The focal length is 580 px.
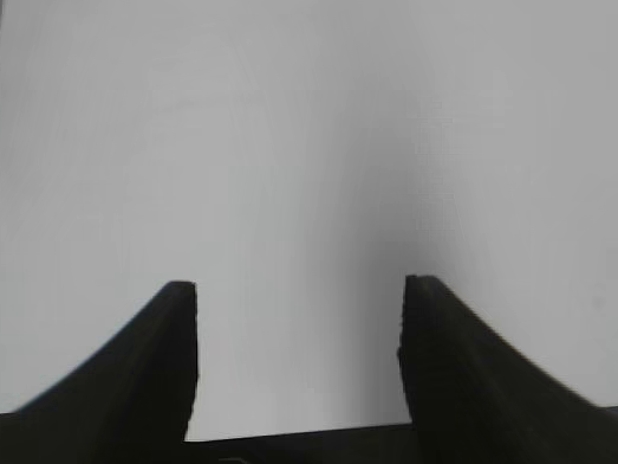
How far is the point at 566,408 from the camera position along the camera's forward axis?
76mm

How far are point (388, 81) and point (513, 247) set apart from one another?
0.138 meters

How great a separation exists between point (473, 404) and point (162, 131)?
34.5cm

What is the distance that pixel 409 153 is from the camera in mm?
380

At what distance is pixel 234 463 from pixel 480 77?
0.951ft

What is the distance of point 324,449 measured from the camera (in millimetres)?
345

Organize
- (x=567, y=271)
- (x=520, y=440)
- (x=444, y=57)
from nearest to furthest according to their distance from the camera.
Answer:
1. (x=520, y=440)
2. (x=567, y=271)
3. (x=444, y=57)

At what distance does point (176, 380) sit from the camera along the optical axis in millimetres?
104

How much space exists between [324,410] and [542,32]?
29.0 centimetres

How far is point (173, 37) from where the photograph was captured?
0.409 meters

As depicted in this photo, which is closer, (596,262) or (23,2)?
(596,262)

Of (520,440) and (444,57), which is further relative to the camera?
(444,57)

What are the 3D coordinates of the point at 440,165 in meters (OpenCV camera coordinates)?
(0.085, -0.044, 0.377)

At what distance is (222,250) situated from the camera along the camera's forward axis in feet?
1.212

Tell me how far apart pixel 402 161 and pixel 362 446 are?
6.92 inches

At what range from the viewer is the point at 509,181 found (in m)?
0.372

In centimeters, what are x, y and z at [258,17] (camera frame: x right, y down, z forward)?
(-3.7, -15.4, 41.0)

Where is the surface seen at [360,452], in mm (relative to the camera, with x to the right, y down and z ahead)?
(30, 126, 342)

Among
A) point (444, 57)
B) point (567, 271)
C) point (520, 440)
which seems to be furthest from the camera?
point (444, 57)

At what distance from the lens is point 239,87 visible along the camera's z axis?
15.62 inches

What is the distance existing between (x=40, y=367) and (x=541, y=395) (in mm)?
344

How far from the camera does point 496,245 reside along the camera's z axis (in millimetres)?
362
